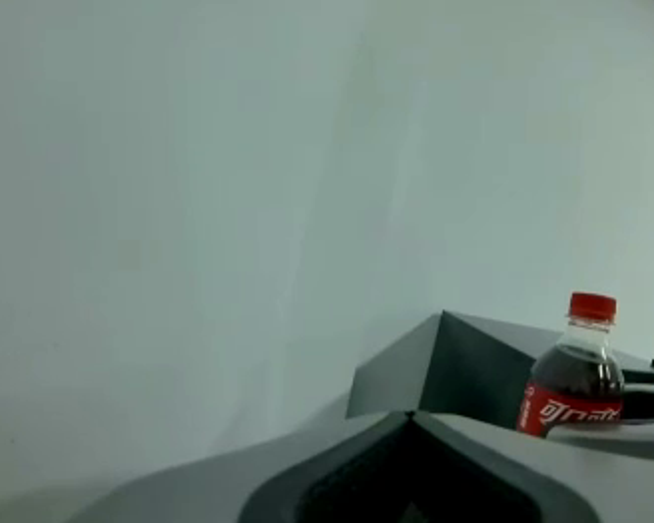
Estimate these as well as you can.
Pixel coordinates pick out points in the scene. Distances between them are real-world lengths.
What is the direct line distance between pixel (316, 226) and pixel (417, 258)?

23.4 centimeters

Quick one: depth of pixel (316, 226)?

58.3 centimeters

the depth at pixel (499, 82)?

60.7 centimeters

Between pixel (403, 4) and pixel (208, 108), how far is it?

50.1 centimeters

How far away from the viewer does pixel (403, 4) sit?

57.2 centimeters

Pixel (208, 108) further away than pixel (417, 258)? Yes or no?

no

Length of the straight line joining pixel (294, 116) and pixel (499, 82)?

51.6 centimeters

